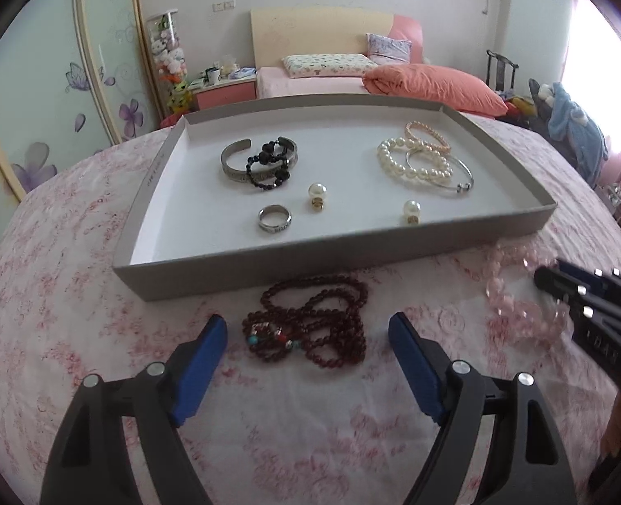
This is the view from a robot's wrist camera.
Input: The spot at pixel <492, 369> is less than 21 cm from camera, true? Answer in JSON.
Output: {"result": true}
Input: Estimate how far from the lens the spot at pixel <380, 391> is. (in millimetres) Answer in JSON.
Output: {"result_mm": 99}
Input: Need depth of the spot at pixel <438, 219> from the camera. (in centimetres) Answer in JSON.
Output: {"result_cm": 16.4}
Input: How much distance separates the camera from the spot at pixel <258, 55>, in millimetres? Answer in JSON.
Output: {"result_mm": 1472}
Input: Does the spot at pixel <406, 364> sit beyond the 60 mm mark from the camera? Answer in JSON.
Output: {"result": true}
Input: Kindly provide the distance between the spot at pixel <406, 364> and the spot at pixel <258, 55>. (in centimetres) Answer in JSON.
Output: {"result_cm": 213.8}
